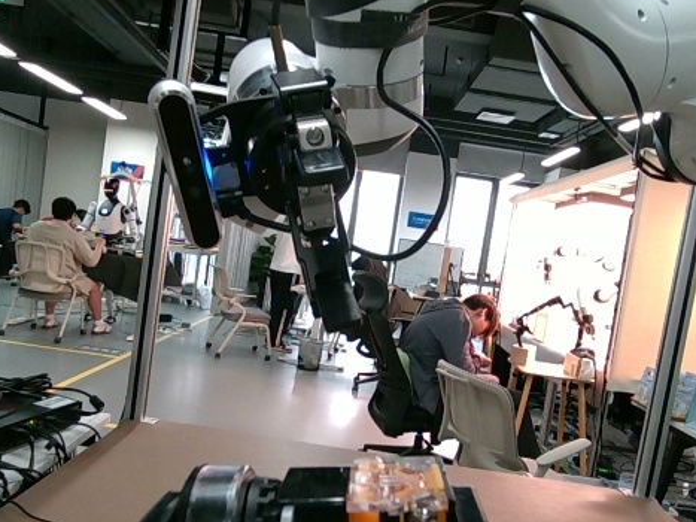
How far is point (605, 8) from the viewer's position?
494 mm

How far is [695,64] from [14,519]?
102.1cm

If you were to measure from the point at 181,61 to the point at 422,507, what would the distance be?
1.365 metres

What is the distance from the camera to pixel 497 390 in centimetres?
178.5

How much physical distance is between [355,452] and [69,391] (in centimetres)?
70.3

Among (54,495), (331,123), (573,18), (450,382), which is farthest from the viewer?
(450,382)

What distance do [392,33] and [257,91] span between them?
118 mm

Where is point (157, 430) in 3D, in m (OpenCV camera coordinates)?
(-0.433, 0.384, 1.294)

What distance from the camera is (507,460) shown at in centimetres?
175.5

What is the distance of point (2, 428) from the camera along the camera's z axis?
1.071m

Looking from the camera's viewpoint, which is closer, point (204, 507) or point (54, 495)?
point (204, 507)

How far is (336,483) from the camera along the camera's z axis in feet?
0.460

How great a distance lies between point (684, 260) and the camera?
1.176 meters

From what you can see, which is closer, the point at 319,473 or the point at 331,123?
the point at 319,473

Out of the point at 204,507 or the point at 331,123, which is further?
the point at 331,123

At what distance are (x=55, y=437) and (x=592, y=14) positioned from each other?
1.170 meters

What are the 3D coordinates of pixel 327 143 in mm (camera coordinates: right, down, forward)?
(-14, -77, 388)

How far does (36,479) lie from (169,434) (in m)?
0.319

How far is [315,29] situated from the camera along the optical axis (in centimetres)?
49.2

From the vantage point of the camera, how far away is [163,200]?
134.0 centimetres

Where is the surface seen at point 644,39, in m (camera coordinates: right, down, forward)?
(0.255, -0.190, 0.500)

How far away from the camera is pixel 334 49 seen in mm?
487

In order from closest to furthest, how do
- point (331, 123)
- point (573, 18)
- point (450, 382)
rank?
point (331, 123)
point (573, 18)
point (450, 382)
